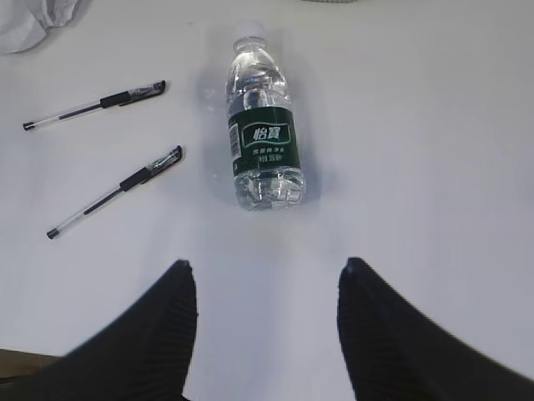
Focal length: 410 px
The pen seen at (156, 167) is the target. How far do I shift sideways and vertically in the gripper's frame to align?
It's 10.0 centimeters to the left and 7.6 centimeters down in the gripper's frame.
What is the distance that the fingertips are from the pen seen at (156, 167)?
The gap is 30.0 centimeters.
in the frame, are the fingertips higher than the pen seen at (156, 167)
No.
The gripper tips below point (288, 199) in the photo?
Yes.
